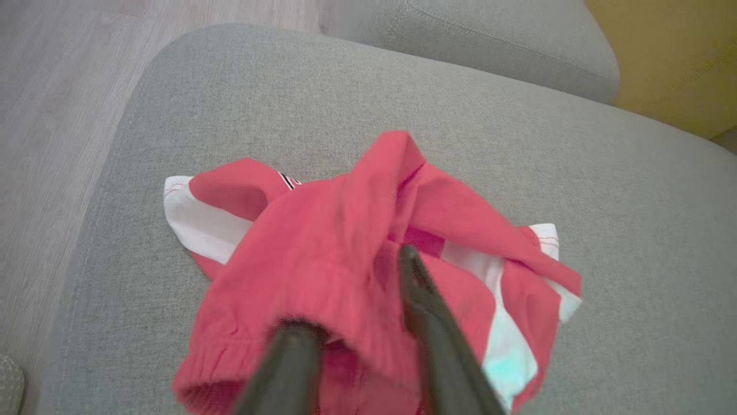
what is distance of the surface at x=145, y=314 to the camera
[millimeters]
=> around 178 mm
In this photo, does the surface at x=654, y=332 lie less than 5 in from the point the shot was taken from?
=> no
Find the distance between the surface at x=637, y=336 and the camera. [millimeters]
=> around 283 mm
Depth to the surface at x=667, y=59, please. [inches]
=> around 21.4 in
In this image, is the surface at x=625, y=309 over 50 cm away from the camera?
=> no
